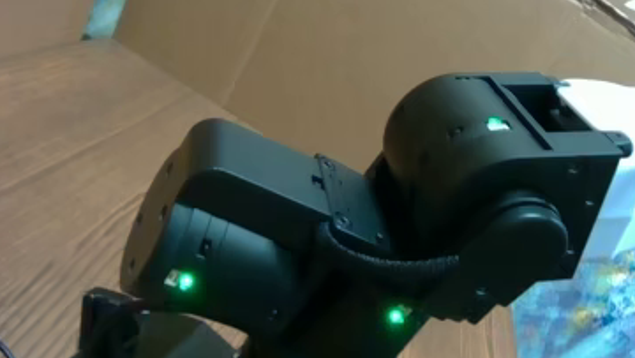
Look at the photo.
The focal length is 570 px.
Input: Depth reading at the surface at (x=433, y=171) (inches)? Answer in a sentence.
Output: The surface at (x=433, y=171) sits about 7.9 in away.
Input: Depth of the surface at (x=231, y=16) from the viewer (inches)? Answer in a sentence.
Output: The depth is 36.2 in.
Input: Checking: how far is the surface at (x=187, y=32) from my camera right now (inches)? Answer in a sentence.
Output: The camera is 37.3 in from the surface at (x=187, y=32).
Input: How far is the surface at (x=605, y=168) from me, looking through this camera (inches)? Tell me briefly.
Output: Roughly 7.5 in from the viewpoint.
Input: Depth reading at the surface at (x=371, y=198) (inches)? Answer in a sentence.
Output: It's roughly 9.0 in from the lens.
Input: Measure how much further back the surface at (x=2, y=136) is relative to the surface at (x=240, y=254). (Unit: inches) Answer in a sentence.
Output: That's about 17.0 in.
